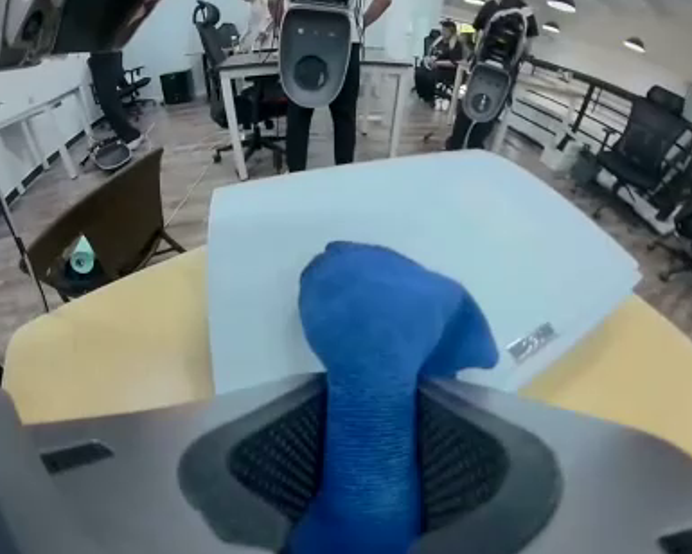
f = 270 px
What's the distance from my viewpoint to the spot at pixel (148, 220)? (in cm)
~72.9 centimetres

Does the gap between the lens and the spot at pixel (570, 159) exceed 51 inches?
yes

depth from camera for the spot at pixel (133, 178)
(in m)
~0.595 metres

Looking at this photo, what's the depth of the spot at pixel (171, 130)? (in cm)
~259.0 centimetres

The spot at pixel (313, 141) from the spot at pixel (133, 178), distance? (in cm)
~198.9 centimetres

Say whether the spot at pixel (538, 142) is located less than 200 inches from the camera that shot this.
yes

